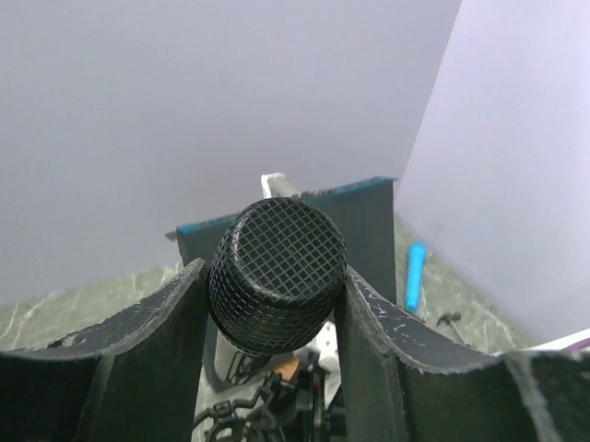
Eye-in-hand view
Q: Judging from the image, how far is point (x=407, y=266) from point (x=581, y=145) in mm? Answer in JSON.
A: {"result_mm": 473}
Q: Does point (x=276, y=171) or point (x=171, y=27) sit farther from the camera? Answer in JSON.
A: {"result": "point (x=276, y=171)"}
Q: Is point (x=407, y=266) nearer to the point the photo was taken from than point (x=581, y=145)? Answer in JSON.
A: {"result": false}
Q: For my depth test, please say which of point (x=566, y=158) and point (x=72, y=415) is the farther object. Answer in JSON.
A: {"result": "point (x=566, y=158)"}
Q: how far away is point (x=465, y=238) from the camera in this shot
[mm] Answer in JSON.
A: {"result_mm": 1069}
Q: Estimate the true distance between point (x=566, y=158) and point (x=276, y=171). [mm] Answer in JSON.
A: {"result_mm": 619}
